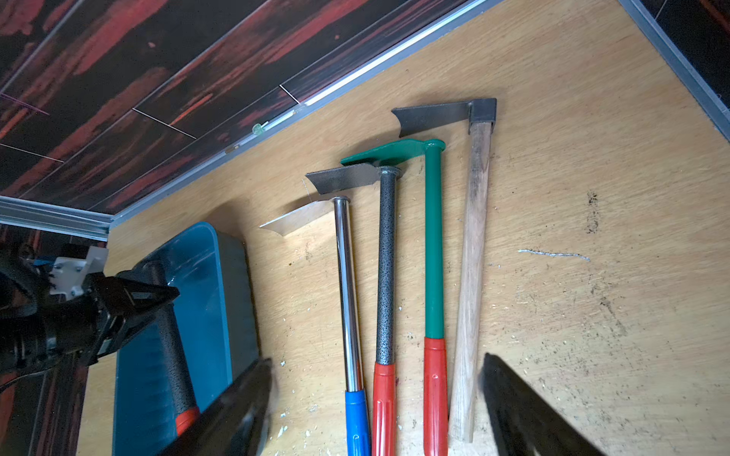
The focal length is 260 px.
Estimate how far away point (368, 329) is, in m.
0.341
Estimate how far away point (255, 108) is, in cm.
49.9
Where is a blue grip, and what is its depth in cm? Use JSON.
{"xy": [356, 402], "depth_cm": 30.5}
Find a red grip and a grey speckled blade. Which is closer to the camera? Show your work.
Red grip: pixel (434, 345), depth ≈ 28.4 cm
Grey speckled blade: pixel (343, 178), depth ≈ 35.9 cm
Depths: 28.4 < 35.9
Closer to the camera: red grip
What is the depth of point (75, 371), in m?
0.611
